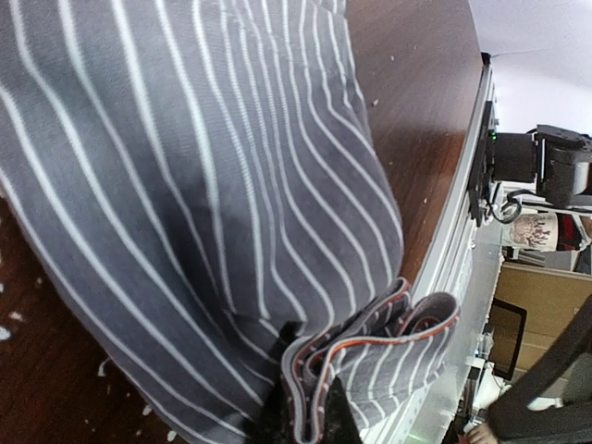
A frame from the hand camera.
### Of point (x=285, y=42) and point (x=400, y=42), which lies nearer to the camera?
Point (x=285, y=42).

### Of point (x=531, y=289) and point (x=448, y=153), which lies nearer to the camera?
Point (x=448, y=153).

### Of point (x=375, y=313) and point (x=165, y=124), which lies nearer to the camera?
Point (x=165, y=124).

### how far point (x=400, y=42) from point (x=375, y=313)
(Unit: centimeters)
14.3 cm.

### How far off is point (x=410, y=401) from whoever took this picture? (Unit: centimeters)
22.5 cm.

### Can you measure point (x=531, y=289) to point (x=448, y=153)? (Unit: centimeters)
292.8 cm.

